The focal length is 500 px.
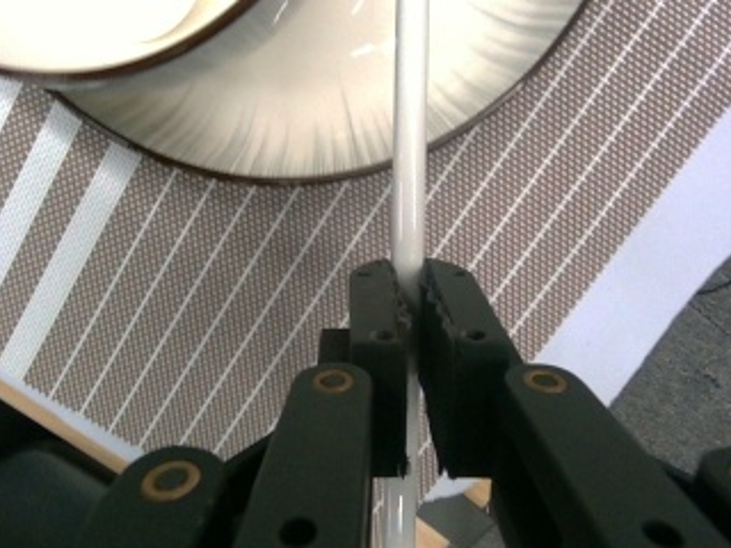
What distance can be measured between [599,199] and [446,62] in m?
0.068

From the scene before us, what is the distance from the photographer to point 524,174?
0.164 m

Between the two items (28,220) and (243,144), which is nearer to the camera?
(243,144)

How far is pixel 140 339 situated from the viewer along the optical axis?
0.589ft

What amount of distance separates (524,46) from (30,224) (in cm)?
17.0

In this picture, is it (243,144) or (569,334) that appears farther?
(569,334)

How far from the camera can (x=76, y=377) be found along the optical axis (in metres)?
0.183

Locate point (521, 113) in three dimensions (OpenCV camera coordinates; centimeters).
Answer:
(5.0, -5.2, 16.0)

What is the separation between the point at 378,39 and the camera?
0.149 m

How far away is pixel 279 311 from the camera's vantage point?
0.176 meters

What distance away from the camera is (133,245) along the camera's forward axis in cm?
17.2

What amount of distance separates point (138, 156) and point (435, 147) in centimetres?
10.1

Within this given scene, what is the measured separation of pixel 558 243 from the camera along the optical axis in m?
0.168

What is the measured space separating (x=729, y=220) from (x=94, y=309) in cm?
22.1

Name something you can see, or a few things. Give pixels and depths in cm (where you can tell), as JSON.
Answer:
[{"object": "plate", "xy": [336, 126], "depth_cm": 14.9}, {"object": "striped mat", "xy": [163, 297], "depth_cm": 17.6}, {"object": "white chopstick", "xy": [407, 172]}]

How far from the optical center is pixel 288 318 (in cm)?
17.6

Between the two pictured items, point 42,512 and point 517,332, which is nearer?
point 517,332

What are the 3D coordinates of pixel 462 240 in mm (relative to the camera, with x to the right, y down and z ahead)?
(33, -11, 169)
